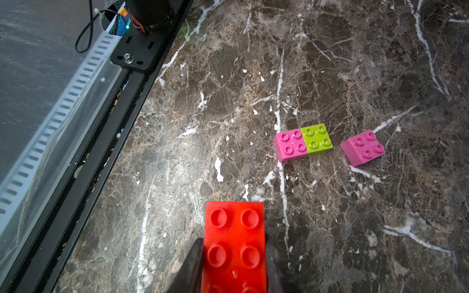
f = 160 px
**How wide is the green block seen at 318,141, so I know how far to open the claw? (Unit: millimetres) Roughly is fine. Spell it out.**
thirty millimetres

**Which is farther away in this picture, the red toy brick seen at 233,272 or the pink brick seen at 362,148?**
the pink brick

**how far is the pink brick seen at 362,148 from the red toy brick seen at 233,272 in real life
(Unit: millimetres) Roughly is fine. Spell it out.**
two hundred five millimetres

